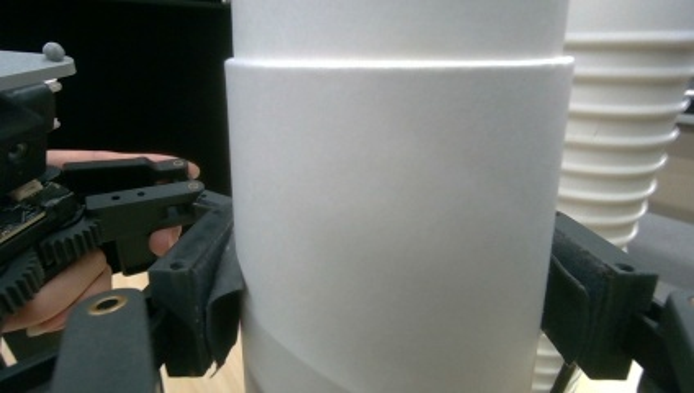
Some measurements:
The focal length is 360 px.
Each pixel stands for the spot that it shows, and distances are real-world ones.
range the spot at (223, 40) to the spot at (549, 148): 1185 millimeters
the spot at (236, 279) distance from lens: 71 millimeters
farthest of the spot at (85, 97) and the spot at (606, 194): the spot at (85, 97)
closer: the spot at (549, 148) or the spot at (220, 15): the spot at (549, 148)
